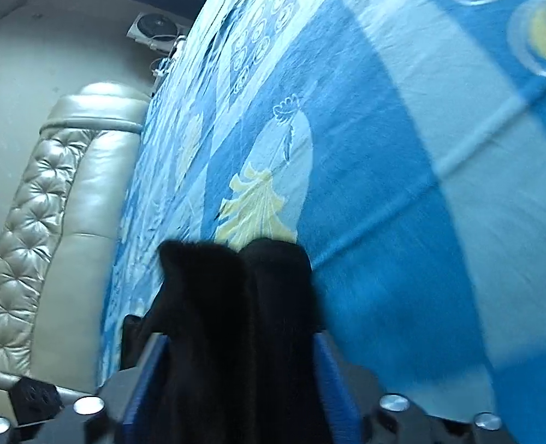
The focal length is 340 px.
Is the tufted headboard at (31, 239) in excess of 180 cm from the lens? no
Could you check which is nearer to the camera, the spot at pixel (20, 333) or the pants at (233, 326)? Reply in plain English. Of the spot at pixel (20, 333) and the pants at (233, 326), the shallower in depth is the pants at (233, 326).
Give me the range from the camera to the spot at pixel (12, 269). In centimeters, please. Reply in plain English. The camera is separated from the spot at pixel (12, 269) by 103.1 cm.
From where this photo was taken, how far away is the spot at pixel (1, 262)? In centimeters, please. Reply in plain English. Relative to the camera, the spot at pixel (1, 262) sits at a depth of 103.2 cm.
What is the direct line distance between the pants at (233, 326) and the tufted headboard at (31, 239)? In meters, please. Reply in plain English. The real-world distance between the pants at (233, 326) and the tufted headboard at (31, 239) is approximately 1.390 m.
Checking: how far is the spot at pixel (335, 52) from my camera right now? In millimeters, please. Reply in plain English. The spot at pixel (335, 52) is at a depth of 182 mm.
